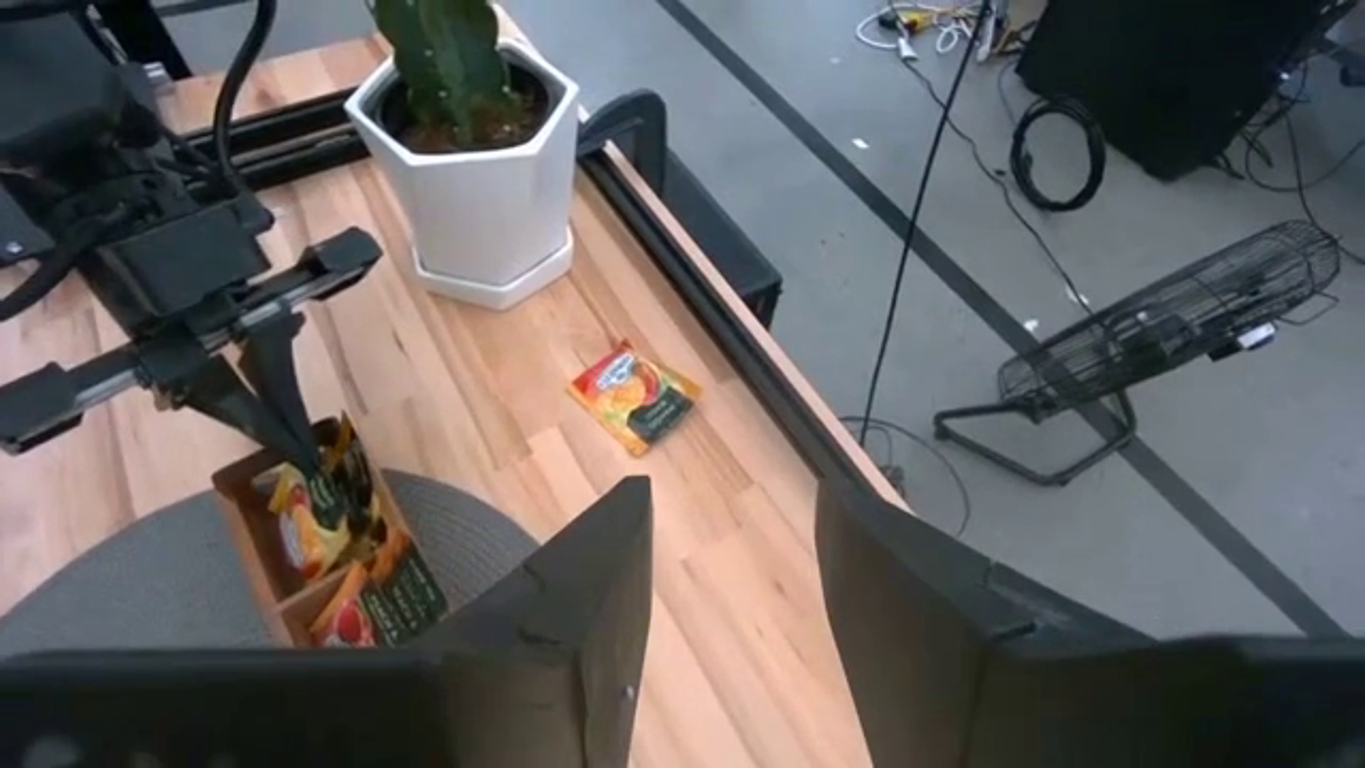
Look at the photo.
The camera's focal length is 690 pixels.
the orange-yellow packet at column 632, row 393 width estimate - 7.0 cm.
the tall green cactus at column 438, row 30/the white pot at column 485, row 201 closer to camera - The tall green cactus.
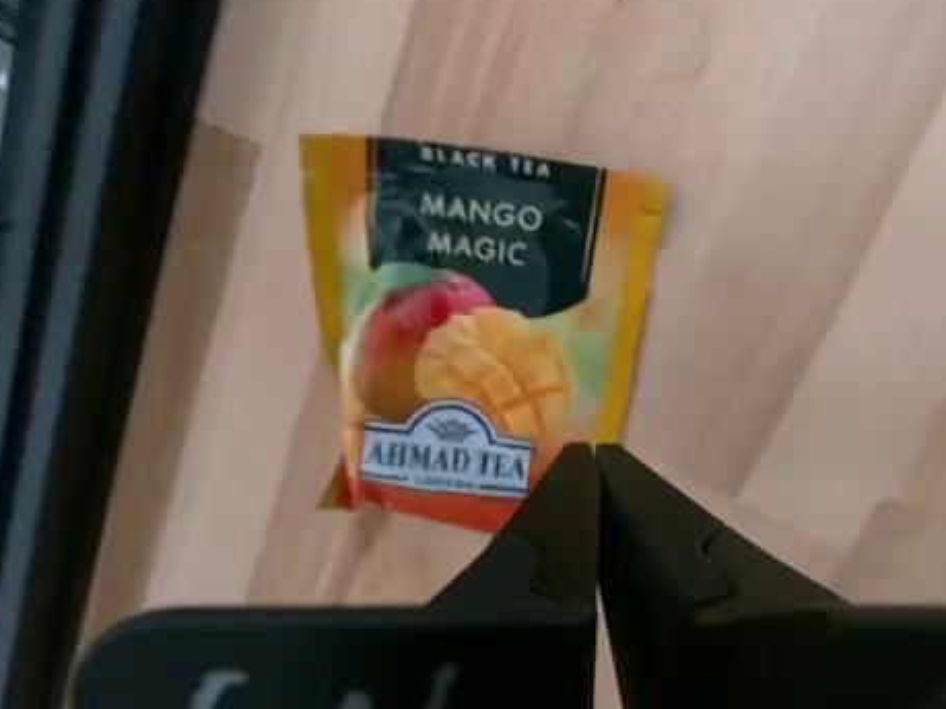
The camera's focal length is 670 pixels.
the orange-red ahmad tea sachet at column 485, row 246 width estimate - 6.1 cm.
